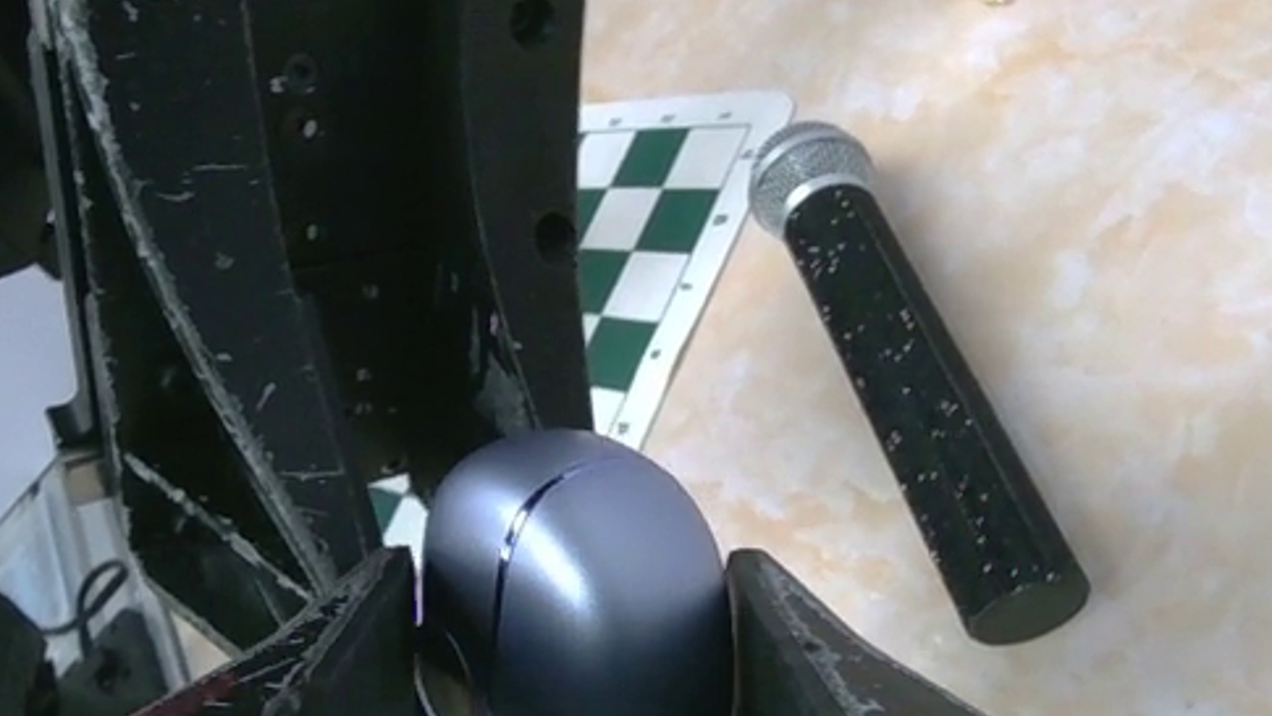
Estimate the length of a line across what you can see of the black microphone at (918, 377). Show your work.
True size ≈ 3.7 cm
Endpoints: (863, 407), (961, 356)
Size in the image = √((961 - 863)² + (407 - 356)²) = 110 px
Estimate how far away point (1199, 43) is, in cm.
42.4
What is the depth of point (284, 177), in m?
0.170
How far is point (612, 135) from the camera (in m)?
0.609
